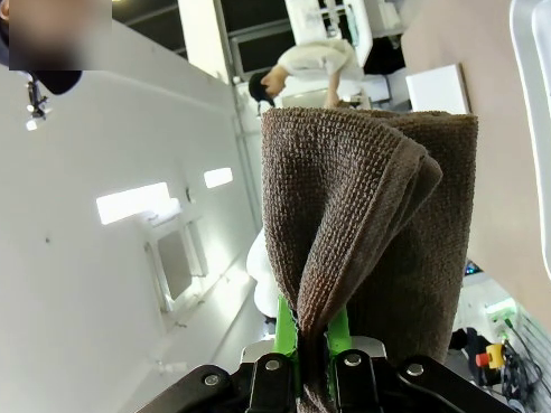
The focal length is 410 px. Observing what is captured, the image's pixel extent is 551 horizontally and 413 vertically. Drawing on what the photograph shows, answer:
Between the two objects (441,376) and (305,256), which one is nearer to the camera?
(441,376)

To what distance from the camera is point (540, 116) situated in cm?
40.2

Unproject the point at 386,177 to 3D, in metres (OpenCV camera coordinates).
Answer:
(0.032, -0.008, 0.114)

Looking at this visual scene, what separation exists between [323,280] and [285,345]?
0.88 inches

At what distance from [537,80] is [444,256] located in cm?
39.0

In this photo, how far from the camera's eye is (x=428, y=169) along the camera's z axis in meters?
0.122

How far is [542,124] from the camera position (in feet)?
1.322

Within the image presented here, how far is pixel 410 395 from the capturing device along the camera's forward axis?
0.297ft

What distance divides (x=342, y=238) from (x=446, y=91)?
75.4 centimetres

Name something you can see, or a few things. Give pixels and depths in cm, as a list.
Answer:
- towel [364, 218]: 11.6 cm

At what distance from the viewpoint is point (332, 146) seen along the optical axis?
0.412 feet

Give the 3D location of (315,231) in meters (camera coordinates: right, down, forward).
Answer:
(0.013, 0.008, 0.131)

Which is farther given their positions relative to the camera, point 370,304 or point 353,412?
point 370,304

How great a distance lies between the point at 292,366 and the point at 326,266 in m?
0.031

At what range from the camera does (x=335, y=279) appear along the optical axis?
0.119m

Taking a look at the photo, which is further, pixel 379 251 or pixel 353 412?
pixel 379 251

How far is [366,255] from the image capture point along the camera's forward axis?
0.119 metres

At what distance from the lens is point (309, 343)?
12.1cm
